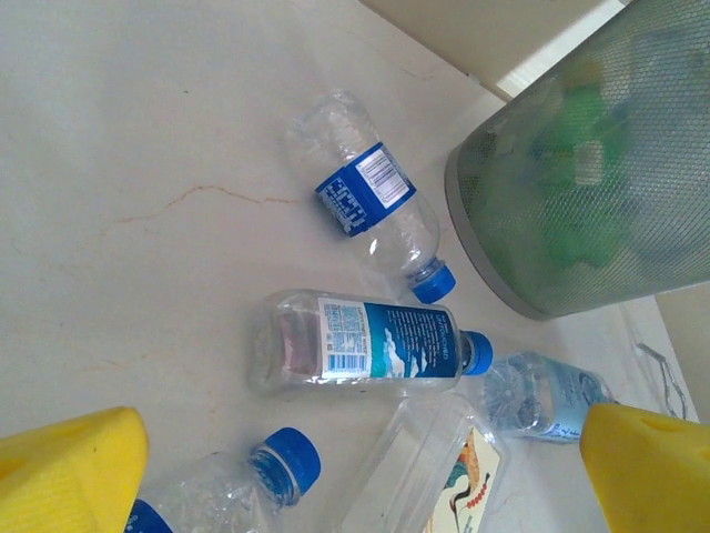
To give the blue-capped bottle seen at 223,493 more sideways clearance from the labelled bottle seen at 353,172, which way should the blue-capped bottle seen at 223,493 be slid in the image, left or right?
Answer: left
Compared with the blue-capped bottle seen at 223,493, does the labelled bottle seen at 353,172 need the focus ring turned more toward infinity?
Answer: yes
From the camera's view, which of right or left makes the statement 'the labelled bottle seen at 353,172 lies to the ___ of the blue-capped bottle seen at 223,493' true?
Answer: right
